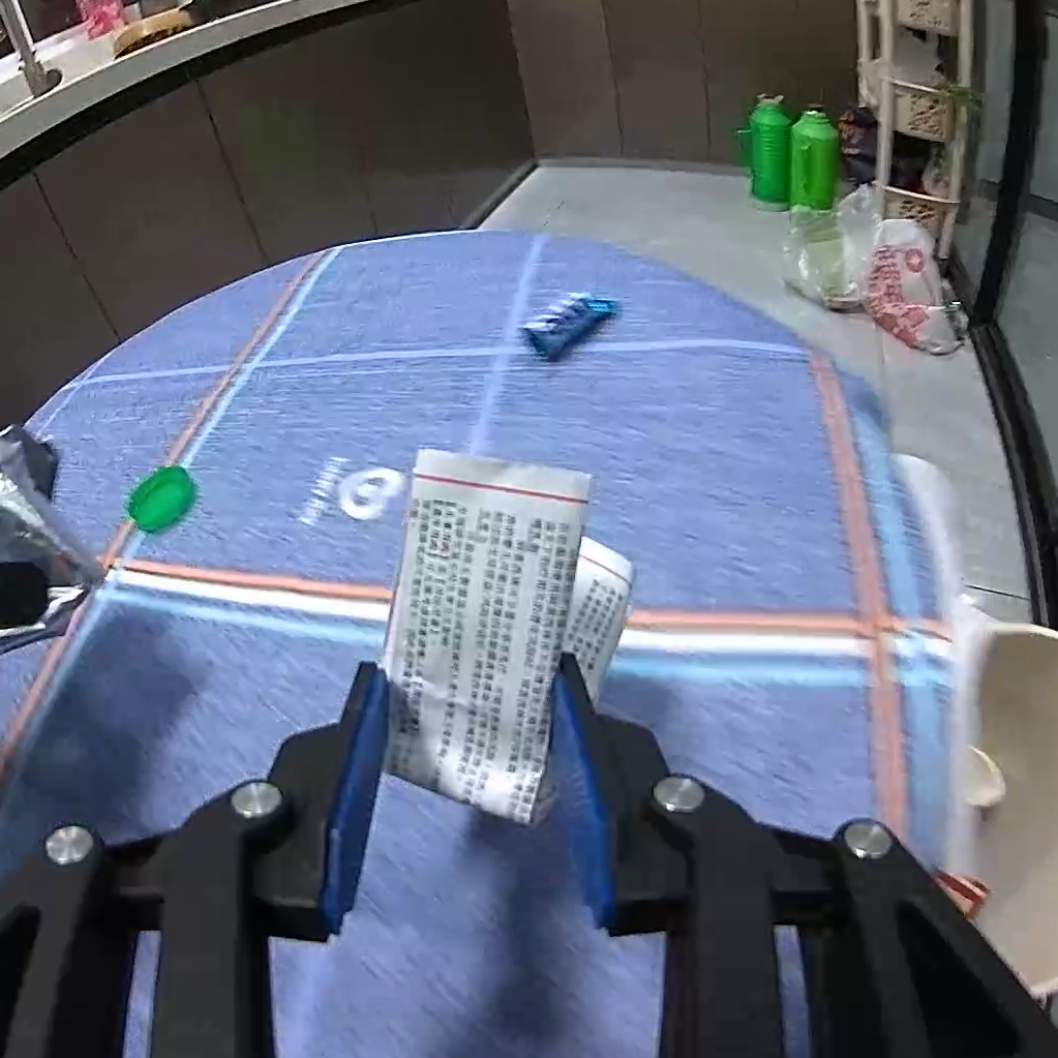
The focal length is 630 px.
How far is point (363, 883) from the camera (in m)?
0.155
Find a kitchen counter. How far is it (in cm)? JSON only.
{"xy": [262, 24], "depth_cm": 84.3}
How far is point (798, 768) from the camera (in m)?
0.151
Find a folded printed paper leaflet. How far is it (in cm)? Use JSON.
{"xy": [489, 595], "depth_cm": 11.4}
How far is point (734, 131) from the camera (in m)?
1.678
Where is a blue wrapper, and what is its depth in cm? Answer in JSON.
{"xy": [569, 324], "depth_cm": 29.9}
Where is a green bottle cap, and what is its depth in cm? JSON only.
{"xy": [163, 500], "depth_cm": 28.1}
